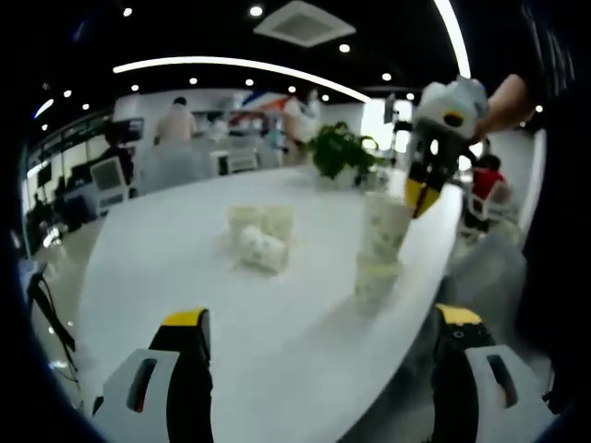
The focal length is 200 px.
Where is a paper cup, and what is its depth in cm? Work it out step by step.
Pixel: (261, 249)
Edge pixels: (258, 264), (268, 236)
Span in pixels = √((268 − 258)² + (264 − 236)²) = 30 px
True span ≈ 5.5 cm
Depth = focal length × true span ÷ span in pixels = 200 × 5.5 ÷ 30 = 36.7 cm
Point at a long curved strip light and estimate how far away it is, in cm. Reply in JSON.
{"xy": [298, 73], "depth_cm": 336.3}
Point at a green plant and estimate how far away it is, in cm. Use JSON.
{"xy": [337, 148], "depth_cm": 78.9}
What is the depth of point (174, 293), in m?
0.27
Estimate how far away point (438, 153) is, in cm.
21.4
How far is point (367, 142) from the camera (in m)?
0.85
